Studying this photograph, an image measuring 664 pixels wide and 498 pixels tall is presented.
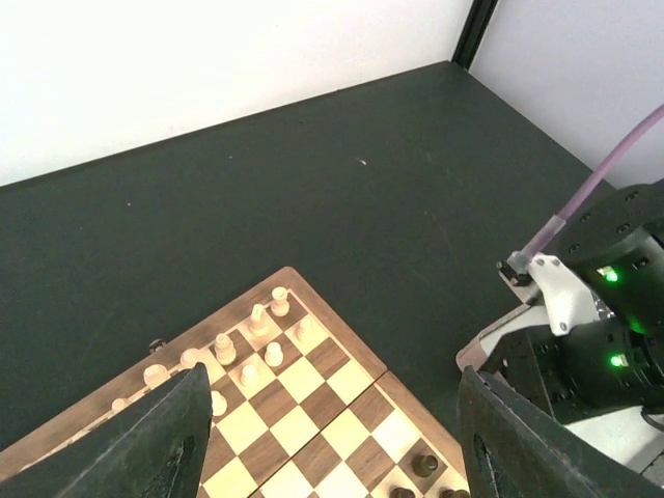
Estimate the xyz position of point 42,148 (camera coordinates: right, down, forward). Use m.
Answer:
(-0.346, -0.122, 0.477)

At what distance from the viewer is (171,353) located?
13.95 inches

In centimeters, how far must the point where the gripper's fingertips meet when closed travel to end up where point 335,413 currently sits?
26.5

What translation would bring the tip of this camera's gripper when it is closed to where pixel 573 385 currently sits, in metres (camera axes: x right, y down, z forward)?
(0.157, 0.055, 0.170)

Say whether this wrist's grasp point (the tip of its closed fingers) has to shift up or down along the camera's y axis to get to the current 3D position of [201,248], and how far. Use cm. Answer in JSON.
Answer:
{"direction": "up", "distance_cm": 3.6}

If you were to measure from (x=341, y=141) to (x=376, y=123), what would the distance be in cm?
7.1

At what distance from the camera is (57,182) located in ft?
1.568

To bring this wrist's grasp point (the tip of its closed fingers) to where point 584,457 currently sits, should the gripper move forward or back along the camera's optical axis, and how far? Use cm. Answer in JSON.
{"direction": "back", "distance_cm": 4.0}

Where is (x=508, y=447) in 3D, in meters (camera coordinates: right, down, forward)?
(0.030, 0.034, 0.069)

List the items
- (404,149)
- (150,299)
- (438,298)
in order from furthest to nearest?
(404,149)
(438,298)
(150,299)

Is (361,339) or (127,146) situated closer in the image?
(361,339)

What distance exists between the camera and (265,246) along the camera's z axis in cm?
45.9

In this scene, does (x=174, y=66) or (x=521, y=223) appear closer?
(x=174, y=66)

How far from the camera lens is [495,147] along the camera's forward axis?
61.1 cm

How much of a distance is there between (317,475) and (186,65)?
0.477m

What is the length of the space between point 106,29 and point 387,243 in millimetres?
381

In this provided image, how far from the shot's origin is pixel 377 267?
46.1 cm

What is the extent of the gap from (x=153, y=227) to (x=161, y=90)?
18.3cm

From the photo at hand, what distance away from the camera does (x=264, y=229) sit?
1.550 feet

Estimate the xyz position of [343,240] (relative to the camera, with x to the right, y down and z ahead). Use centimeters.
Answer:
(1.2, -1.3, 47.7)

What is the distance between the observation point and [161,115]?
53.2cm

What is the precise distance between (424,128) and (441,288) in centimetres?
28.3

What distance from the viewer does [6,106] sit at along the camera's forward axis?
1.391ft

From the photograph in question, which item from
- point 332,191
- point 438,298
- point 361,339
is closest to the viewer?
point 361,339

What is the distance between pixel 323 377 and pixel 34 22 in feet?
1.415

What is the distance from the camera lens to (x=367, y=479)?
315mm
